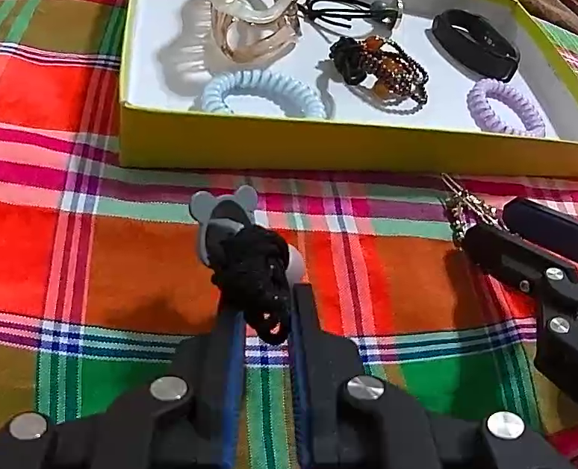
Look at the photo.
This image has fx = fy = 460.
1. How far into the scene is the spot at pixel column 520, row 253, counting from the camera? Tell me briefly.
It's 16.5cm away.
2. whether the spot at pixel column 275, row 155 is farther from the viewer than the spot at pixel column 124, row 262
yes
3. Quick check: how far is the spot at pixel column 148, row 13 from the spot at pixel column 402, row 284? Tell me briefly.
I get 19.0cm.
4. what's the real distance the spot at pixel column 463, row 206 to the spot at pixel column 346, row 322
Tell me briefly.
It comes to 8.5cm.
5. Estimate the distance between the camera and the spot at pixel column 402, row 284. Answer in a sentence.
The camera is 17.6cm from the spot at pixel column 402, row 284.
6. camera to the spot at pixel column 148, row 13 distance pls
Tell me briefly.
Maybe 22.0cm.
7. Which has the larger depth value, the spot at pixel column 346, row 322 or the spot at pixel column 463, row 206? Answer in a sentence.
The spot at pixel column 463, row 206 is the more distant one.
